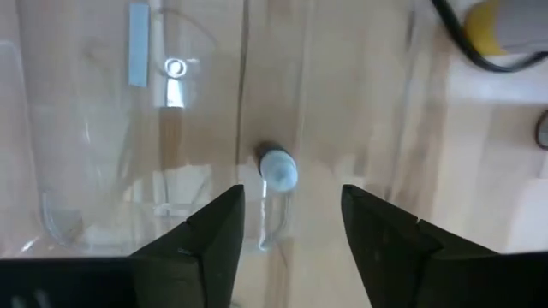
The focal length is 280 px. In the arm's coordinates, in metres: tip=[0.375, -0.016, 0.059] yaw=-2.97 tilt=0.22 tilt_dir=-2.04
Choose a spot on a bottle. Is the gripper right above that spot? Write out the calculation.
Bottle: at (277, 168)
Going straight down, the gripper lands at: (282, 174)
Error right in the picture ≈ -0.002 m
Error up in the picture ≈ 0.003 m
Picture right, in the arm's axes = (cos(yaw), sin(yaw)) = (cos(-2.97), sin(-2.97)) = (-0.985, -0.171)
Picture up, in the arm's axes = (-sin(yaw), cos(yaw)) = (0.171, -0.985)
Move = error right * picture right + error up * picture up = -0.002 * (-0.985, -0.171) + 0.003 * (0.171, -0.985) = (0.002, -0.003) m
New position = tip + move = (0.375, -0.016) + (0.002, -0.003) = (0.377, -0.019) m
Distance to move = sqrt(0.002^2 + (-0.003)^2) = 0.004 m
Lined up (within 0.02 m)? 0.004 < 0.02, so yes
